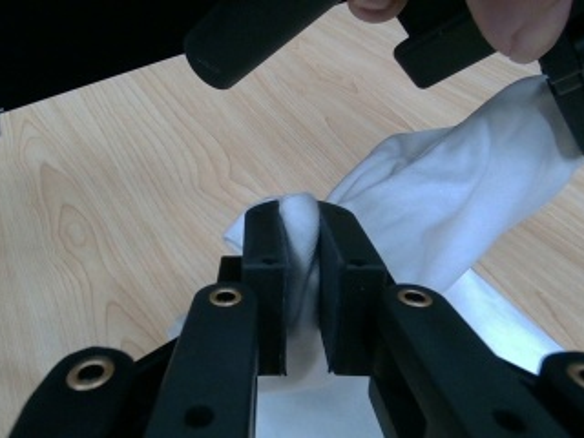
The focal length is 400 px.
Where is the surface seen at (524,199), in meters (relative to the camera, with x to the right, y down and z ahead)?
(0.079, -0.007, 0.143)

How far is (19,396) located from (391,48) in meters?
0.45

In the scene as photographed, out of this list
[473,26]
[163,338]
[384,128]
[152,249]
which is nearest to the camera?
[473,26]

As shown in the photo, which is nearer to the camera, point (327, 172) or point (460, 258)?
point (460, 258)

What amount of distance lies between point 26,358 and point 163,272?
9.0cm

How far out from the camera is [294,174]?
313 millimetres

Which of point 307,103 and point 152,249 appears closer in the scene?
point 152,249

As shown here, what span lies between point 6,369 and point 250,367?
0.22 metres

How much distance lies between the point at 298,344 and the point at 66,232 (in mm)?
235

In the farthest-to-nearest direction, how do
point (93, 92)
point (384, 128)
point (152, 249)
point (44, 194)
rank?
point (93, 92), point (384, 128), point (44, 194), point (152, 249)

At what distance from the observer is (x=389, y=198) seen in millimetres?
122

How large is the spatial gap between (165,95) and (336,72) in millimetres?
175

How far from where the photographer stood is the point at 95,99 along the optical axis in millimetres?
370

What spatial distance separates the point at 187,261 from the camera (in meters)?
0.26

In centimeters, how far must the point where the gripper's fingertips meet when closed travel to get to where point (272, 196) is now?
18.7

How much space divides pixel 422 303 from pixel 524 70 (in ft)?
1.44

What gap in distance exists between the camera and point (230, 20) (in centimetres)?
12.6

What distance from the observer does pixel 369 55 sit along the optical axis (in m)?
0.43

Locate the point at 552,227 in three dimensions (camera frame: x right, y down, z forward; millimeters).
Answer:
(178, 6, 290)

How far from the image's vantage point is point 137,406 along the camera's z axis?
58 millimetres

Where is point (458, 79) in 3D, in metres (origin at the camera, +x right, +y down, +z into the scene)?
(0.164, -0.138, 0.407)

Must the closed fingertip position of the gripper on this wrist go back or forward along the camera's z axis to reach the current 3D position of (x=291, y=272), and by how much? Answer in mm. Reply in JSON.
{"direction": "back", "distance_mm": 18}

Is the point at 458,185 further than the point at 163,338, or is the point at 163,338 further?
the point at 163,338

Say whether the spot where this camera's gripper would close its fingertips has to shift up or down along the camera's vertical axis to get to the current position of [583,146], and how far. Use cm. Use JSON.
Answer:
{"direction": "up", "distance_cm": 3.0}

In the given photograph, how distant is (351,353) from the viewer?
0.08 m

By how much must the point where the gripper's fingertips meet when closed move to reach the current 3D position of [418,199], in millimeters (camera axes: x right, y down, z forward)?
(38, -12, 7)

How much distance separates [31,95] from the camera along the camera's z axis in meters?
0.68
